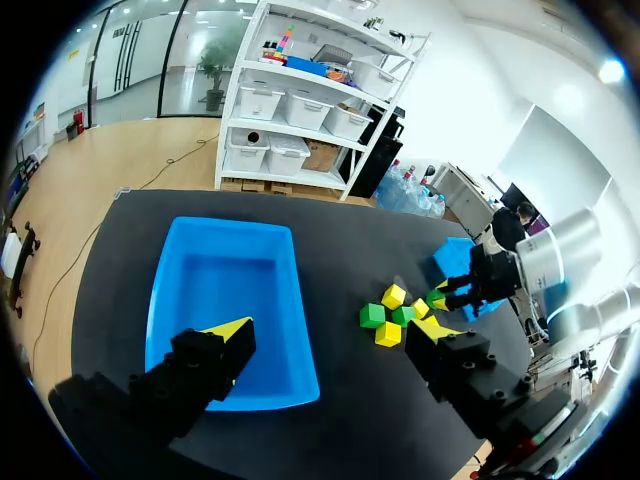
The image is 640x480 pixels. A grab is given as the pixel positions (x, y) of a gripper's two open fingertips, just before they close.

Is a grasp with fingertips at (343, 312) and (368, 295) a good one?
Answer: No

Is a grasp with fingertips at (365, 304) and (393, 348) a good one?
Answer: Yes

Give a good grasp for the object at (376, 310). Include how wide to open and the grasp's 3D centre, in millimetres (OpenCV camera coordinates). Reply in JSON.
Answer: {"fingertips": [[361, 306], [393, 348]], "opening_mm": 90, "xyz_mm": [77, 135, 316]}

